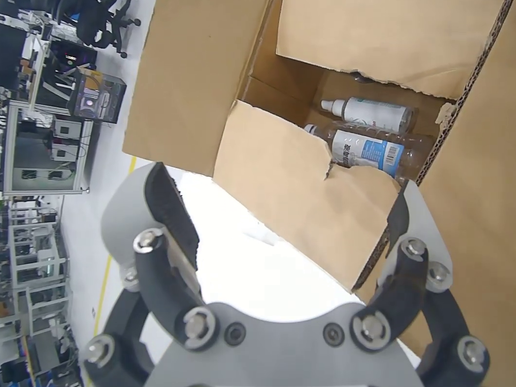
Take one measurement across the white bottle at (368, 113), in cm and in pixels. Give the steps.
Physical span ≈ 14.4 cm
Edges: (321, 104), (414, 122)
Span in pixels = sqrt((414 - 321)^2 + (122 - 104)^2) = 95 px
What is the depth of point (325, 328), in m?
0.059
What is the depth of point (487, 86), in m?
0.153
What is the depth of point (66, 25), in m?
2.734
